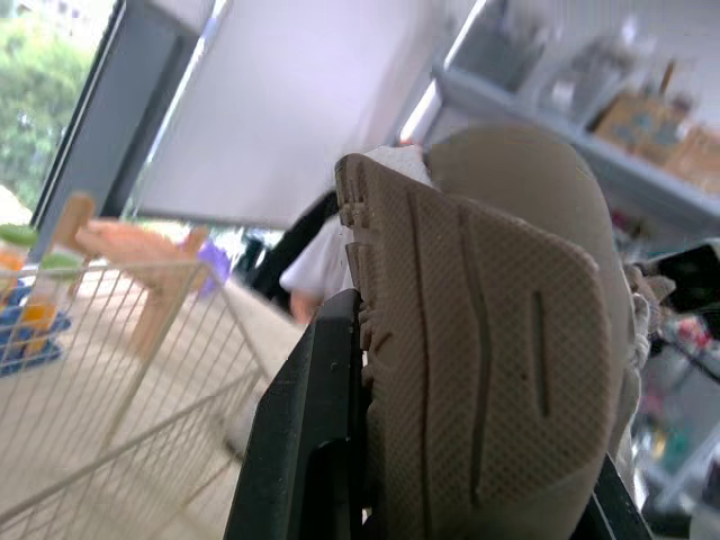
**between the spot at pixel <90, 93> and the spot at pixel <365, 341> which is further from camera
A: the spot at pixel <365, 341> B: the spot at pixel <90, 93>**
B

**What is the depth value of the spot at pixel <412, 282>?
A: 6.2 cm B: 2.9 cm**
A

**Is the spot at pixel <524, 230> further back in the scene than the spot at pixel <313, 257>?
A: No B: Yes**
A

